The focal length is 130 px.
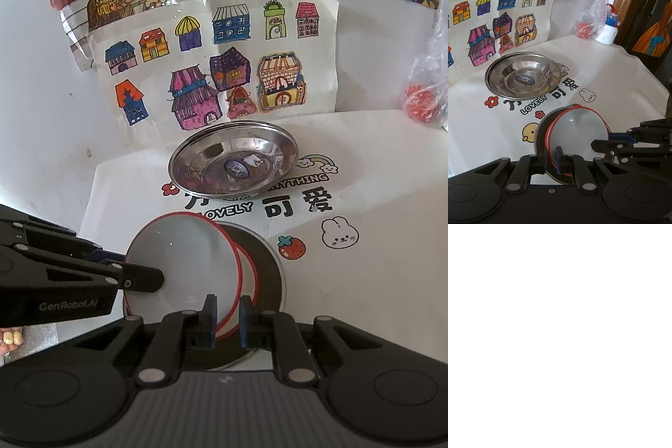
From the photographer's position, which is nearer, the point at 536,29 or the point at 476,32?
the point at 476,32

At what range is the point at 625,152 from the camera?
0.402 feet

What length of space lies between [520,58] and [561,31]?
0.844ft

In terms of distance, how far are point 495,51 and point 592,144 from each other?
333mm

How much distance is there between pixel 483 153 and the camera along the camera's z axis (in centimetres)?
18.7

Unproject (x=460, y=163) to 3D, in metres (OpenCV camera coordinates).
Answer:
(-0.177, 0.090, 0.165)

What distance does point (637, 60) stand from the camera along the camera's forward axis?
491 mm

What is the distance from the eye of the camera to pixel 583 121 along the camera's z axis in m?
0.18

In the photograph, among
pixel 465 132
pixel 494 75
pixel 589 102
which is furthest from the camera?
pixel 589 102

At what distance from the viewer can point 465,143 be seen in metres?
0.19

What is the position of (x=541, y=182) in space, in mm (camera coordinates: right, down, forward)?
(-28, 113, 185)

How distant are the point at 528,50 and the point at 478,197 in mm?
405

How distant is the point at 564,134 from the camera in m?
0.17

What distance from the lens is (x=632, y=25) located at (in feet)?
1.89

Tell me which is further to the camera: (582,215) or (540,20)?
(540,20)

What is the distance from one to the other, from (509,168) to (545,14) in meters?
0.43

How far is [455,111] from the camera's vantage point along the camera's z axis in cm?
21.2

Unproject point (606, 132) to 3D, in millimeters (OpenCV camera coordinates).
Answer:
(68, 28, 176)

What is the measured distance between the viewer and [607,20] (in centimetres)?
40.6

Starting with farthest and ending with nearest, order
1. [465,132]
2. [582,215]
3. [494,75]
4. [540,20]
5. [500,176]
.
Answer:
[540,20]
[494,75]
[465,132]
[500,176]
[582,215]

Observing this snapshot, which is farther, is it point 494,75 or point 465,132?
point 494,75

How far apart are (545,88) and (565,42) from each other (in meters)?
0.29

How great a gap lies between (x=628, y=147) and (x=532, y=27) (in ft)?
1.30
